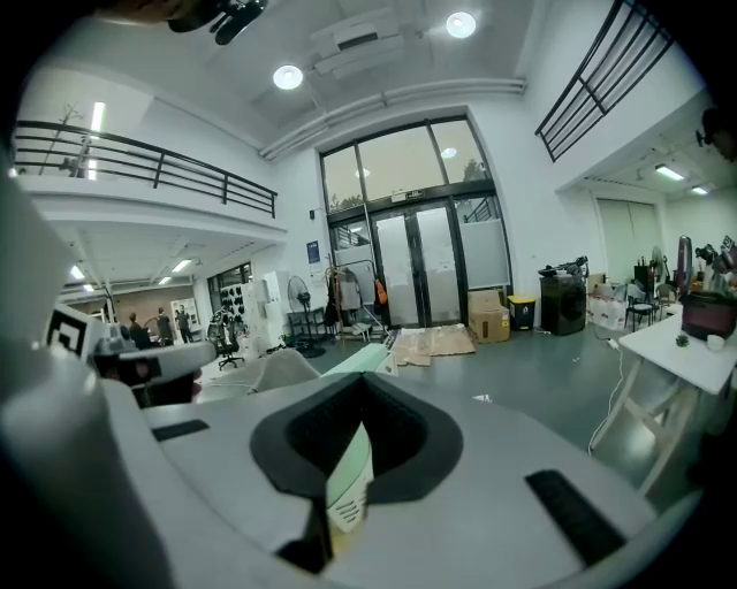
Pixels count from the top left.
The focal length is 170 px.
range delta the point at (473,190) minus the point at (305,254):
-0.88 m.
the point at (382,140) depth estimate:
3.10 m.
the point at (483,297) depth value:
2.46 m.
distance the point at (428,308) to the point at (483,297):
0.99 m.
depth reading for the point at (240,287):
4.77 m.
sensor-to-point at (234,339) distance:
3.37 m.
